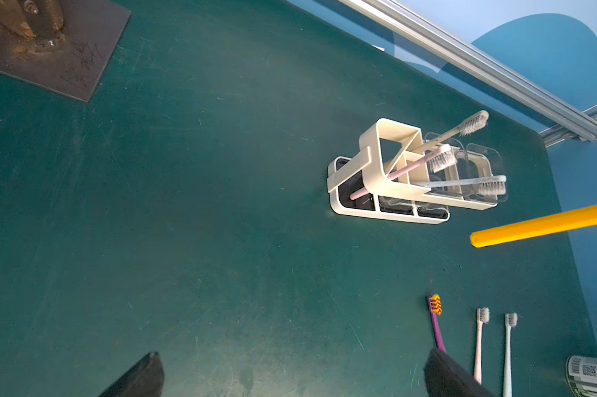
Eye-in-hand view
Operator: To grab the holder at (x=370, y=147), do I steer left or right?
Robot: right
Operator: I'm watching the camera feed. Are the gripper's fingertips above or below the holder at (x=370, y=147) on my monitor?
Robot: below
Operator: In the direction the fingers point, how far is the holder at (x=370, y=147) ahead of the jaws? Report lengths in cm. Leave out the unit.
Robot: 23.9
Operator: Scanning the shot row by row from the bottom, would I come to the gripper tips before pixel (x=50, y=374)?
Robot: no
